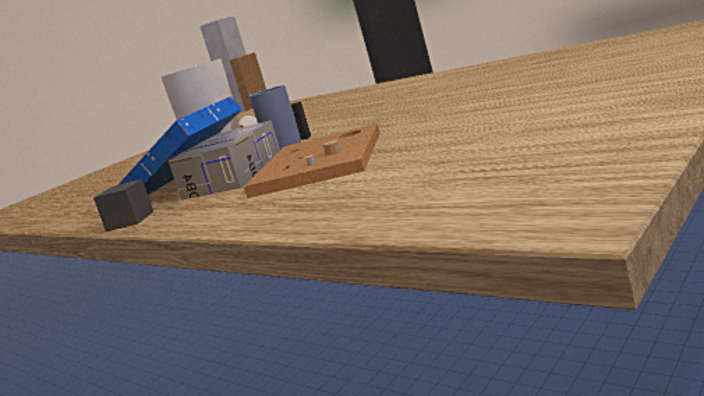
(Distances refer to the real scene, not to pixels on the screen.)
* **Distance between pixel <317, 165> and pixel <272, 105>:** 20.8 cm
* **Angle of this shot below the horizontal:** 16°
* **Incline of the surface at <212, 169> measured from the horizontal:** 90°
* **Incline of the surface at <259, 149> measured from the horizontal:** 90°
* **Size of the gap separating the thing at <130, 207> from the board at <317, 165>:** 12.8 cm
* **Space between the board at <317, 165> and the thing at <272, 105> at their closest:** 3.1 cm
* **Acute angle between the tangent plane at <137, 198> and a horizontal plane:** 89°
